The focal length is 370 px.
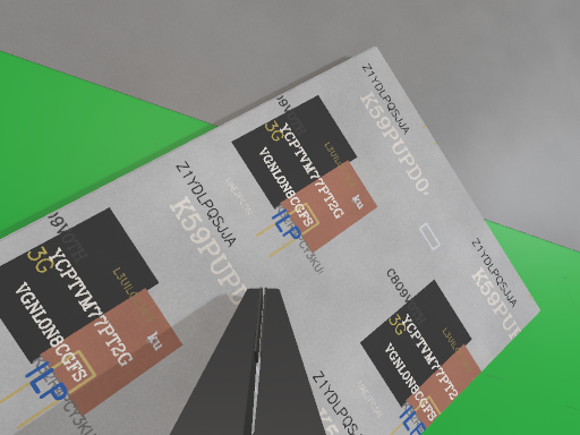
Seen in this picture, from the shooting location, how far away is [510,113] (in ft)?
0.647

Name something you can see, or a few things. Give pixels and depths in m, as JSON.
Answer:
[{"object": "book", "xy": [257, 216], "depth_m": 0.139}]

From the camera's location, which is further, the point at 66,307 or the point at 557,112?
the point at 557,112

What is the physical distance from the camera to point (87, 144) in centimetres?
13.6

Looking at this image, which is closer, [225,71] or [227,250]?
[227,250]

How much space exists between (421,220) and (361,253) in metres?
0.032

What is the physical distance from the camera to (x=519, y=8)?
0.211 m

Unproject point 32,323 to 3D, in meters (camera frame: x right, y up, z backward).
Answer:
(-0.079, -0.033, -0.114)

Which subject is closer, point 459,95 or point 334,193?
point 334,193

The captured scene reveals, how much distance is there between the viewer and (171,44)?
15.0 cm

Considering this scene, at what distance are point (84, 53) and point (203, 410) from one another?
0.132 metres

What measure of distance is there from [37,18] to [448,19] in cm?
18.7

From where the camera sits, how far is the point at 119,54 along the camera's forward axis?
144 millimetres

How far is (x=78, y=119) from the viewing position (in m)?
0.136

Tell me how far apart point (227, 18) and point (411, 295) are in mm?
140

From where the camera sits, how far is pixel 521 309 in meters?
0.168

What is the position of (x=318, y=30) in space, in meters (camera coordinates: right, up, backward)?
(0.013, 0.086, -0.171)

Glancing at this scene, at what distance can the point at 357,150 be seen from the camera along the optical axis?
0.156m
